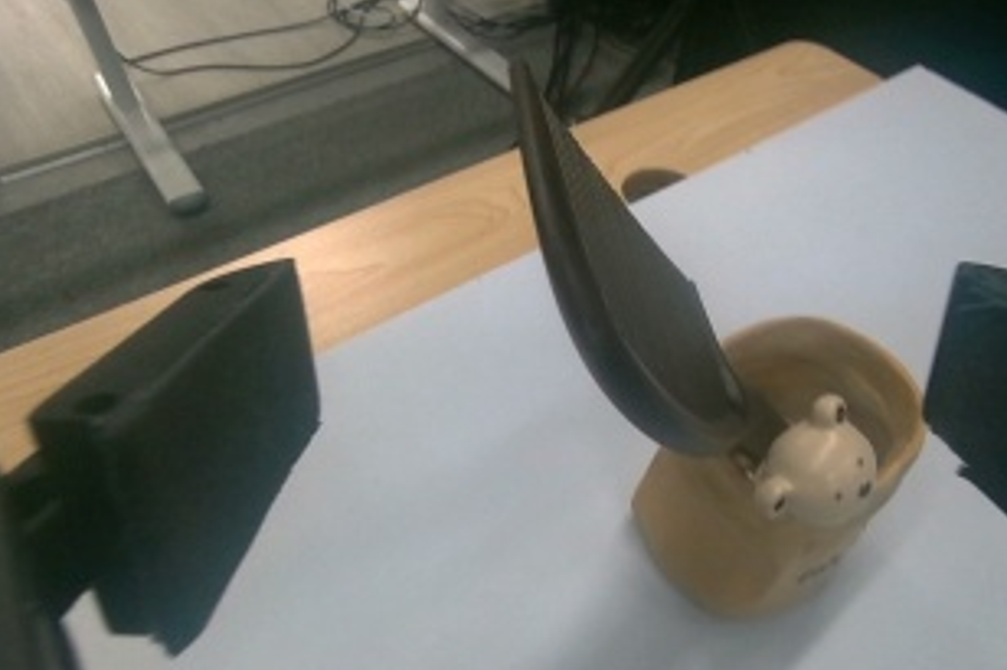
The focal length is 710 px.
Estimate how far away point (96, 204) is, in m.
1.282
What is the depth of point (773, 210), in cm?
40.2
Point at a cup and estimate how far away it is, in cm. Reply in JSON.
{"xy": [717, 550], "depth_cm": 22.3}
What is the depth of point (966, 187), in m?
0.433
